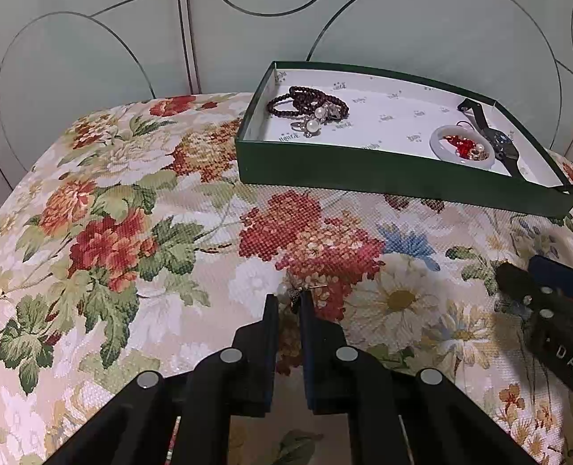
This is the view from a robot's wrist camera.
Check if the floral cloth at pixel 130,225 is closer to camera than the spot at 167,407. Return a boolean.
false
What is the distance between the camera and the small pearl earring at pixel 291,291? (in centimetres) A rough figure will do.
13 cm
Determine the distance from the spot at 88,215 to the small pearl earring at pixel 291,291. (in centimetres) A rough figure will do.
16 cm
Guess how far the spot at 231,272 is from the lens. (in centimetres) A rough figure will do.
14 cm
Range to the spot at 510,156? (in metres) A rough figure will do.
0.22 m
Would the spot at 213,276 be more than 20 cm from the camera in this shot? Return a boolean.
false
